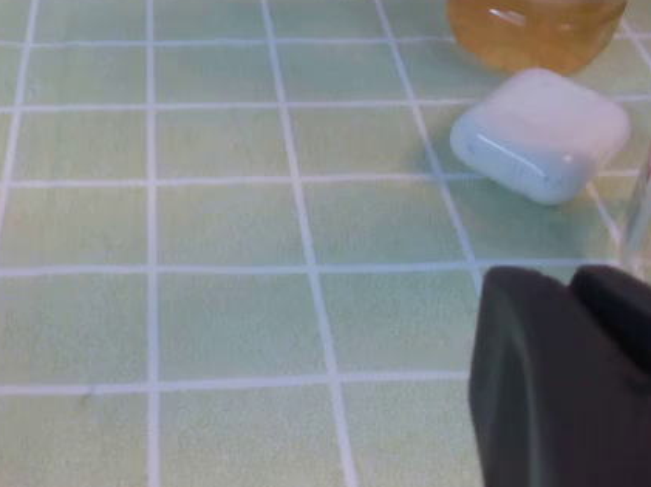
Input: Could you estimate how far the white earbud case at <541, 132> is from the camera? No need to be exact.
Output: 30 centimetres
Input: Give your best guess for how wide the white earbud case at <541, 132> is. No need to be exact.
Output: 4 centimetres
